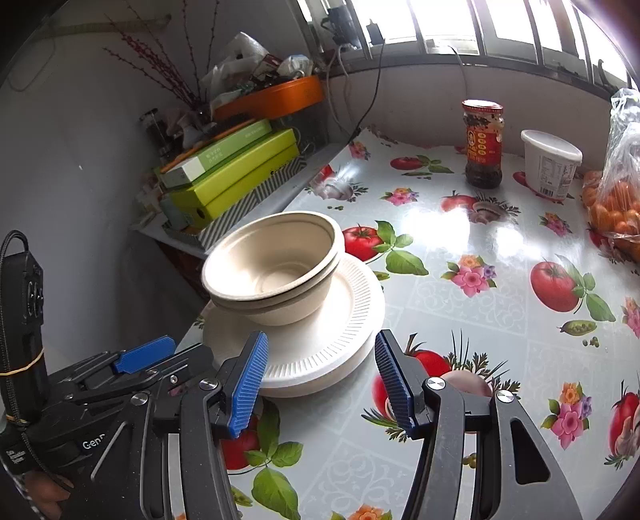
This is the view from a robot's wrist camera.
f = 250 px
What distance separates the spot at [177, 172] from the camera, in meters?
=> 0.385
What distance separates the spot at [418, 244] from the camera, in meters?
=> 0.270
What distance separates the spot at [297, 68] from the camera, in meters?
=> 0.429
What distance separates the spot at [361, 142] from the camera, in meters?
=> 0.463
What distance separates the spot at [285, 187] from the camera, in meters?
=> 0.508
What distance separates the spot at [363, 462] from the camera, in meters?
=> 0.137
